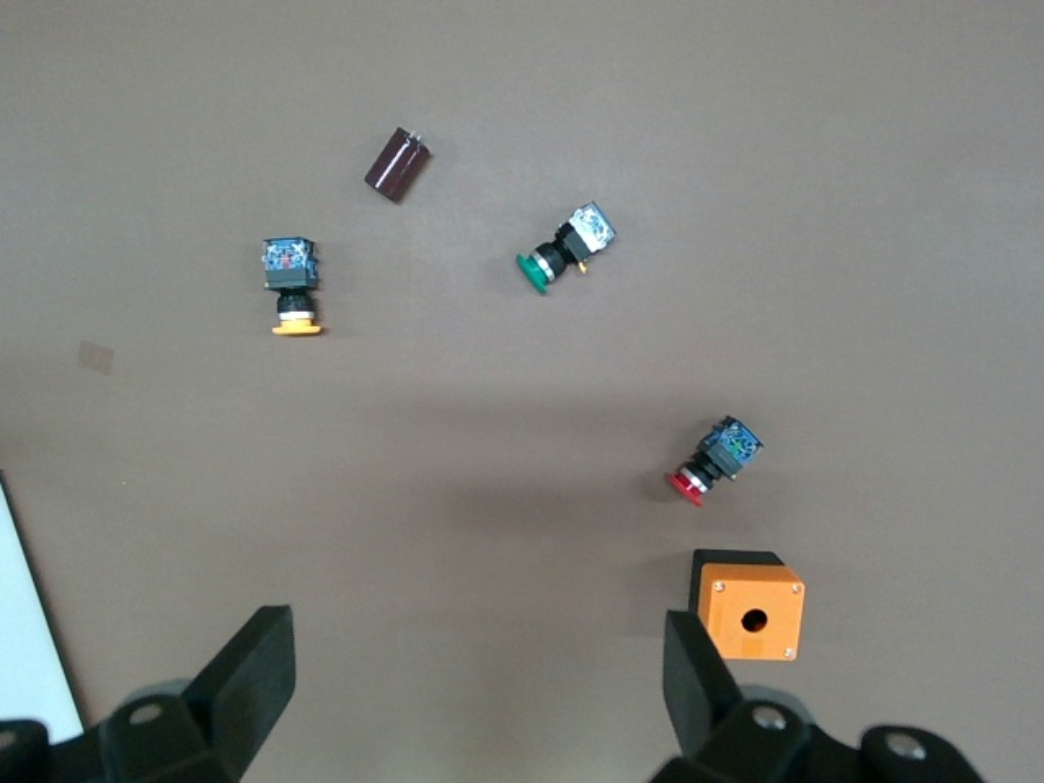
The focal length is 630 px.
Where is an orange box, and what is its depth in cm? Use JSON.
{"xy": [747, 599], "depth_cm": 52.6}
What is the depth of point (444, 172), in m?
0.520
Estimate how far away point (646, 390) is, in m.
0.552
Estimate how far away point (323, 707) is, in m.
0.609
